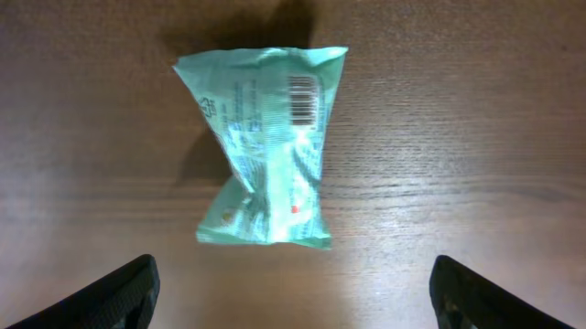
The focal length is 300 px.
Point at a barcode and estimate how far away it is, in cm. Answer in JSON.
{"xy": [302, 83], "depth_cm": 12.6}
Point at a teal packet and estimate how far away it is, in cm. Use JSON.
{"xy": [263, 90], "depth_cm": 12.4}
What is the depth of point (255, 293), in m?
0.25
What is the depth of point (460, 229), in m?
0.24
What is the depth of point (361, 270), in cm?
25.1
